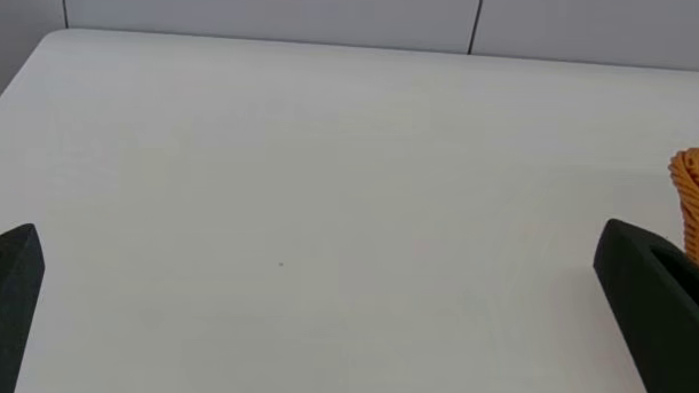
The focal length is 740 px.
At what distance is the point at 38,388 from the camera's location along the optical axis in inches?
13.41

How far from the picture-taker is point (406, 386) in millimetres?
381

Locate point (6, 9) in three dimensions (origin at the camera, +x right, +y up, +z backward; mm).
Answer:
(-307, 167, -651)

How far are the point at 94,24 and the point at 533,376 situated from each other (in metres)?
0.498

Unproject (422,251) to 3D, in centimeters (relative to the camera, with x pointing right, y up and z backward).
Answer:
(4.5, -3.6, -47.6)

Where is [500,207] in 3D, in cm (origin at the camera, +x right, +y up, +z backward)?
(10.3, -0.9, -52.8)

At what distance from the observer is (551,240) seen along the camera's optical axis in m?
0.507

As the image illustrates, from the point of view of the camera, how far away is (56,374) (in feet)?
1.145

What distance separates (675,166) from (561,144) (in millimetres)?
182

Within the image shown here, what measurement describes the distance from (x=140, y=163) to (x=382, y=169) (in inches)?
6.85

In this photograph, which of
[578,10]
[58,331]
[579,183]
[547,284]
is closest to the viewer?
[58,331]

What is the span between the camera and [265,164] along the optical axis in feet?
1.745

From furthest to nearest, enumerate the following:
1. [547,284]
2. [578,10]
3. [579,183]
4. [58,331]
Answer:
[578,10]
[579,183]
[547,284]
[58,331]

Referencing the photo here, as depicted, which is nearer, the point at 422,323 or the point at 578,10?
the point at 422,323

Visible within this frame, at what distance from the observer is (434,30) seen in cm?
70.8

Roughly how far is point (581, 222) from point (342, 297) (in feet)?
0.643

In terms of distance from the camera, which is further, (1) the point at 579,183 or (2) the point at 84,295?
(1) the point at 579,183

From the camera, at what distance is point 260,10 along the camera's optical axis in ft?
2.239

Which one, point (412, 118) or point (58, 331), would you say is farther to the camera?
point (412, 118)

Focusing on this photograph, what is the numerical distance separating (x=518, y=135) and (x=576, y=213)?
0.334 feet

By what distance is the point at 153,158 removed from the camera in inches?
20.36

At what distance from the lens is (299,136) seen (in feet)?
1.865
